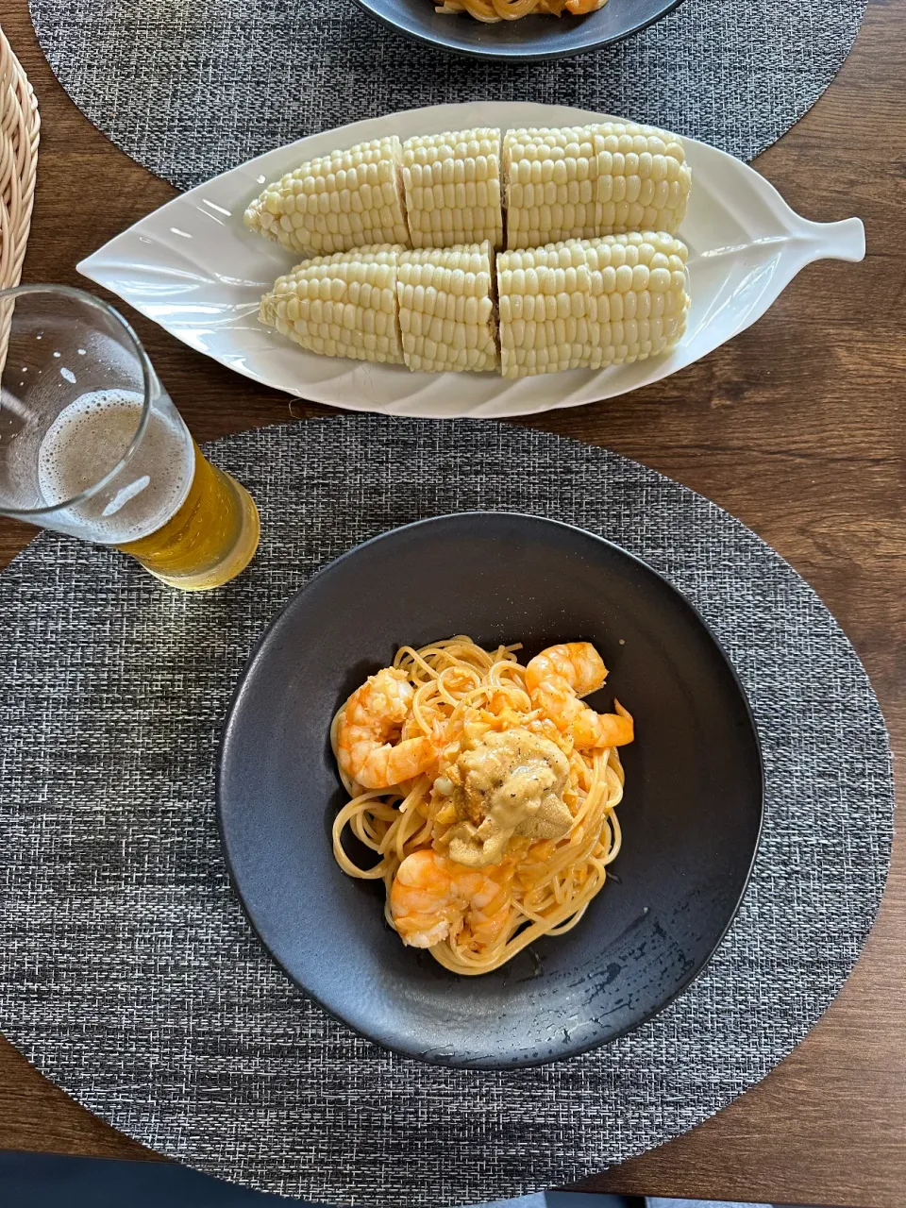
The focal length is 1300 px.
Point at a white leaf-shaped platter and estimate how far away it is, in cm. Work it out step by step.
Position in the image: (242, 264)
Edges: (91, 276), (864, 253)
Size in pixels = √((864 - 91)² + (276 - 253)²) = 773 px
Real size ≈ 35.7 cm
Depth = focal length · real size / size in pixels = 1300 · 35.7 / 773 = 60.0 cm
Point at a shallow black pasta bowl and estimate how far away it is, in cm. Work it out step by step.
Position in the image: (657, 802)
Edges: (353, 551), (633, 1025)
Size in pixels = √((633 - 353)² + (1025 - 551)²) = 551 px
Real size ≈ 23.0 cm
Depth = focal length · real size / size in pixels = 1300 · 23.0 / 551 = 54.3 cm
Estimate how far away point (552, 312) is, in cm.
57.5
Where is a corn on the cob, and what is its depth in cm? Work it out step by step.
Position in the image: (591, 302)
Edges: (501, 324), (685, 278)
Size in pixels = √((685 - 501)² + (324 - 278)²) = 190 px
Real size ≈ 8.4 cm
Depth = focal length · real size / size in pixels = 1300 · 8.4 / 190 = 57.5 cm
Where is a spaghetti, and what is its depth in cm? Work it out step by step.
Position in the image: (476, 763)
Edges: (469, 639), (488, 970)
Size in pixels = √((488 - 469)² + (970 - 639)²) = 332 px
Real size ≈ 13.8 cm
Depth = focal length · real size / size in pixels = 1300 · 13.8 / 332 = 54.0 cm
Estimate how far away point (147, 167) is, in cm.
63.2
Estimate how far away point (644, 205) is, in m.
0.585
